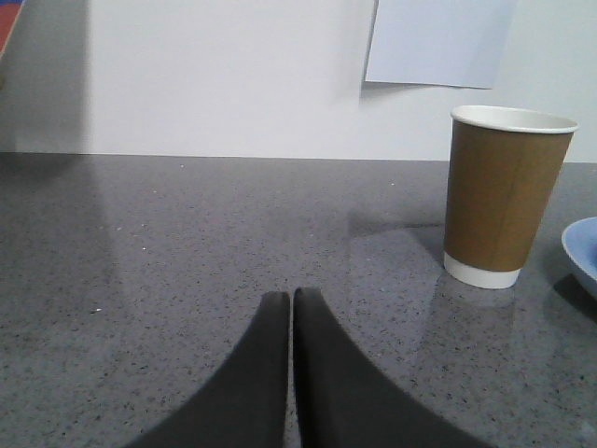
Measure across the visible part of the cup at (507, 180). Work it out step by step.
Actual size: about 14.4 cm
Edges: (497, 288), (515, 108)
Apparent size = sqrt((515 - 497)^2 + (288 - 108)^2) = 181 px
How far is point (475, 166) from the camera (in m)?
0.339
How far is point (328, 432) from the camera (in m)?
0.062
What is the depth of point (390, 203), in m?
0.543
